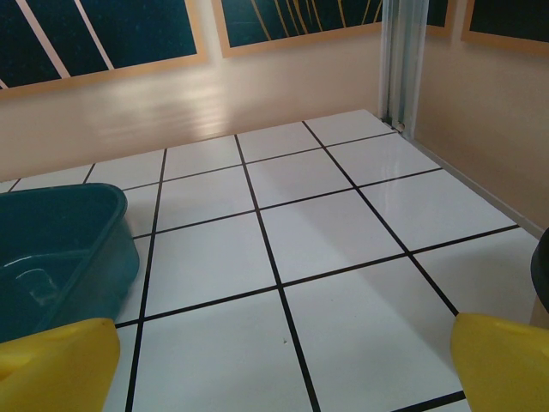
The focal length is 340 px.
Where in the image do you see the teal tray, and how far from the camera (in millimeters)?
[51, 249], 295 millimeters

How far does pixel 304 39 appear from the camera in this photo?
0.45 metres

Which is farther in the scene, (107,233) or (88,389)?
(107,233)

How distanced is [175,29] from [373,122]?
0.28 meters

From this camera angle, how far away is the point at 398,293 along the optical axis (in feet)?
0.74

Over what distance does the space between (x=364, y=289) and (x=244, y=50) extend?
0.35 metres

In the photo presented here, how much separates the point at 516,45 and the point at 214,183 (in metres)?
0.33

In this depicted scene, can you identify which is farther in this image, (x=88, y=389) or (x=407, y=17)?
(x=407, y=17)

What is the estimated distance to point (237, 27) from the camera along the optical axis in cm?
42.4

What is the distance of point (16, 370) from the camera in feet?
0.21

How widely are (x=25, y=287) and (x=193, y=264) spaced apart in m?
0.14

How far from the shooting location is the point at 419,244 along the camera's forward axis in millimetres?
262

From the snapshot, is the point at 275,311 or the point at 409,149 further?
the point at 409,149

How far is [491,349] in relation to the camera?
0.248 feet

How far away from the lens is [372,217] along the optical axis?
0.29 metres

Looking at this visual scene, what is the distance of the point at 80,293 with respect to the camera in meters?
0.18

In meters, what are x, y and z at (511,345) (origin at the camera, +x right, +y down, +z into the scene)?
(0.050, 0.028, 0.070)

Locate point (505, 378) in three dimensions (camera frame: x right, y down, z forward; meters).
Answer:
(0.049, 0.036, 0.071)
